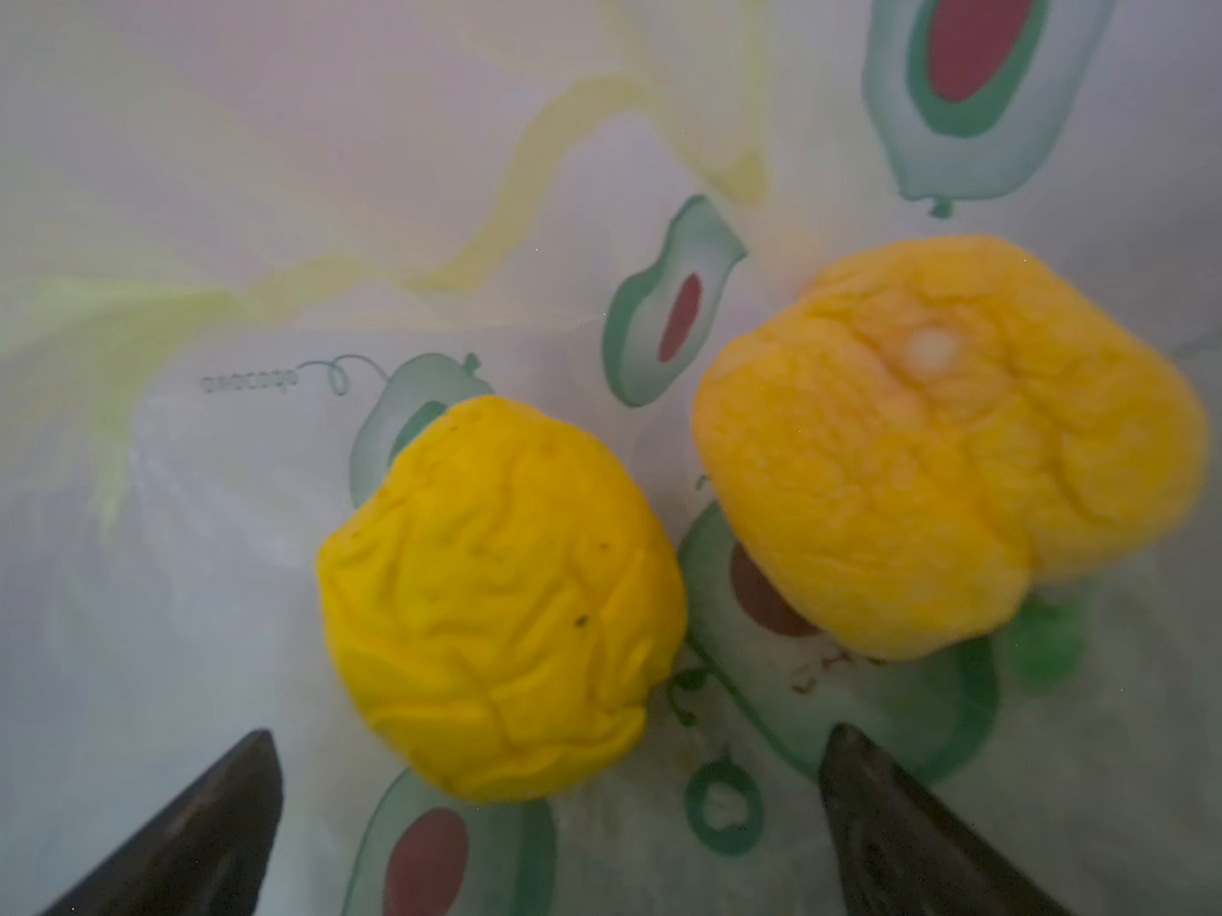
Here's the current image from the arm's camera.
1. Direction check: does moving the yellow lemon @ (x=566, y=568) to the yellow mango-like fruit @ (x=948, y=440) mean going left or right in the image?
right
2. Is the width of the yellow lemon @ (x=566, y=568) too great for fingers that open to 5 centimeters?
Yes
